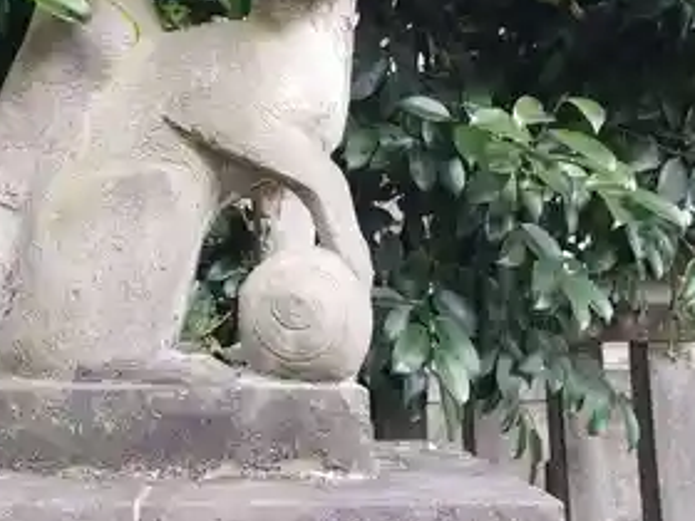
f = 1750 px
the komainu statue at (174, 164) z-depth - 223 cm
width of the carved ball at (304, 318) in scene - 17 cm
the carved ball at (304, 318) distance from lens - 211 cm
